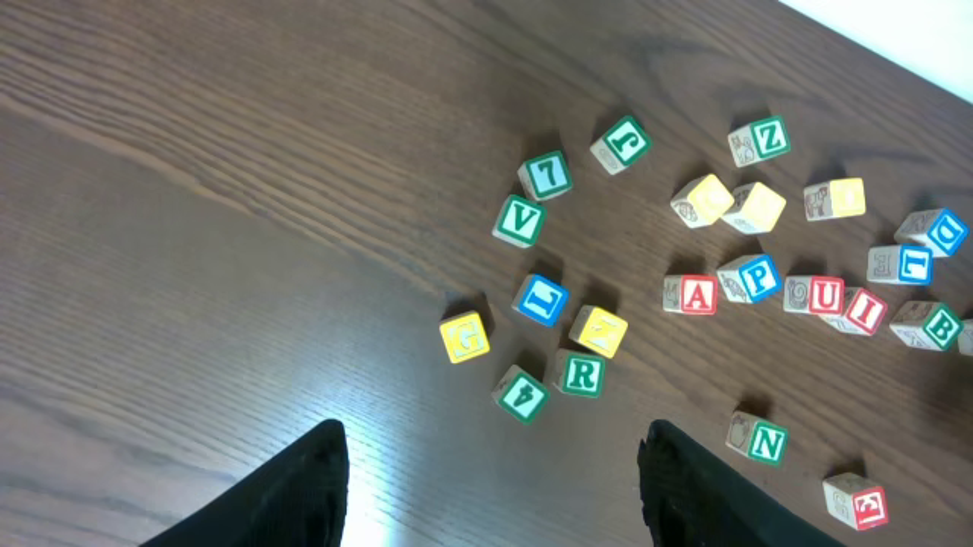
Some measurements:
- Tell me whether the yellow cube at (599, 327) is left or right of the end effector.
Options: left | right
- right
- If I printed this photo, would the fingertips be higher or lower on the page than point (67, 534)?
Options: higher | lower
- higher
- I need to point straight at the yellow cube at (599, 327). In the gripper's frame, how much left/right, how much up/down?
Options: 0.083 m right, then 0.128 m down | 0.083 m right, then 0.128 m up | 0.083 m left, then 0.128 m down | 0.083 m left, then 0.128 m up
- 0.083 m right, then 0.128 m down
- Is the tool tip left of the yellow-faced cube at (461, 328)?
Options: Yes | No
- No
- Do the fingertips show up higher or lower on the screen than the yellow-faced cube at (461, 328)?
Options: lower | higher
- lower
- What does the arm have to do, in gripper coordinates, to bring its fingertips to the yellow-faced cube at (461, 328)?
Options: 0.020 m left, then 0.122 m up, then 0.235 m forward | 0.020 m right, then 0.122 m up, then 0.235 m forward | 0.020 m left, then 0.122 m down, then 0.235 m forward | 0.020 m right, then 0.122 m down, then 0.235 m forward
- 0.020 m left, then 0.122 m down, then 0.235 m forward
